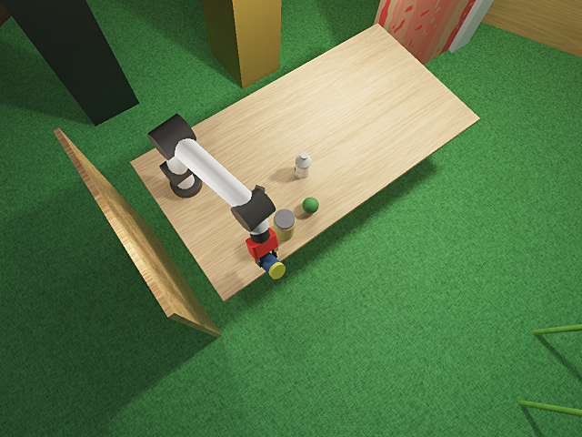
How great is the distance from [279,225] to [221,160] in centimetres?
44.7

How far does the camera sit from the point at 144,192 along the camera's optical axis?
7.243 feet

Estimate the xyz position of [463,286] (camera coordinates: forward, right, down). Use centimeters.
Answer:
(208.6, 97.9, 38.5)

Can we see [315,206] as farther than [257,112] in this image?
No

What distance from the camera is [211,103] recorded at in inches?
96.91

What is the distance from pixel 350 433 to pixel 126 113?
2.294m

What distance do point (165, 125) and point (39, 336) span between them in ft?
5.047

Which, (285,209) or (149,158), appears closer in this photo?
(285,209)

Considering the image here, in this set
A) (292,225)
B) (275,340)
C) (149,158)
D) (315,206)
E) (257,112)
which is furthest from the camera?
(275,340)

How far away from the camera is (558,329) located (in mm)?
1822

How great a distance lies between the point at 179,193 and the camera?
57.49 inches

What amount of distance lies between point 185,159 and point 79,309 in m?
1.366

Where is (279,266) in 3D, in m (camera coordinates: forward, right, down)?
(1.224, -0.038, 0.159)

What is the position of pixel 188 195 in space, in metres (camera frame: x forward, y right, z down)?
(1.468, -0.409, -0.093)

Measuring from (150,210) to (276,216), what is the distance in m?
1.148

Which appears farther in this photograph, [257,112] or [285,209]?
[257,112]

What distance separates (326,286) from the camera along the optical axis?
6.733ft

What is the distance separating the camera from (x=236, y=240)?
4.714ft

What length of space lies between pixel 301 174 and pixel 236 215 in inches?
18.90

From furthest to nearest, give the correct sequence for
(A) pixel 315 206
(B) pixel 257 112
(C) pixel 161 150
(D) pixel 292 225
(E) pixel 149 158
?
(B) pixel 257 112, (E) pixel 149 158, (A) pixel 315 206, (D) pixel 292 225, (C) pixel 161 150

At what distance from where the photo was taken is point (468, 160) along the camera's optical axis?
94.02 inches

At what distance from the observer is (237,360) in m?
1.893

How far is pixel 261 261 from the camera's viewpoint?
4.129 feet
